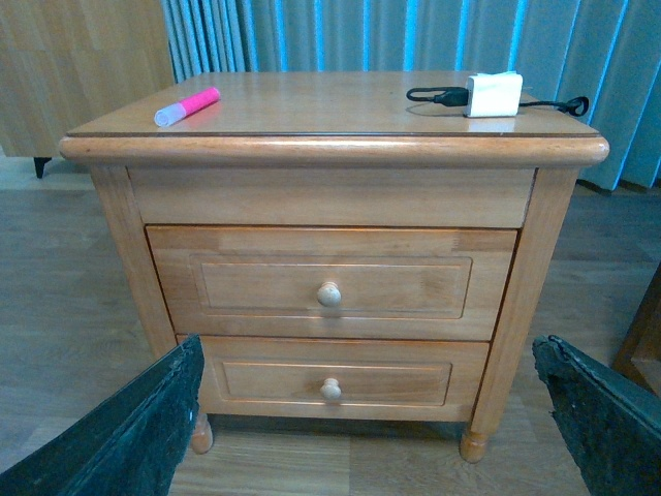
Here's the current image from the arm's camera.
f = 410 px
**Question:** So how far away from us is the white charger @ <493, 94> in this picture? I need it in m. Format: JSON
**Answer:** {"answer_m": 0.386}

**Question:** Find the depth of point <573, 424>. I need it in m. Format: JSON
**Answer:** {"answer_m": 0.086}

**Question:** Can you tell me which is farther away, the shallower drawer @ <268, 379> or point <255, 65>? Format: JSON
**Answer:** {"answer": "point <255, 65>"}

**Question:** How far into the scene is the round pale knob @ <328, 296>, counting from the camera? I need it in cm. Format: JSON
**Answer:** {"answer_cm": 42.6}

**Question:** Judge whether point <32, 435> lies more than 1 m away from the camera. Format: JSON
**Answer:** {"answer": false}

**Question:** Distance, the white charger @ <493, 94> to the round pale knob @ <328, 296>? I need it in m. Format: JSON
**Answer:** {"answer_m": 0.252}

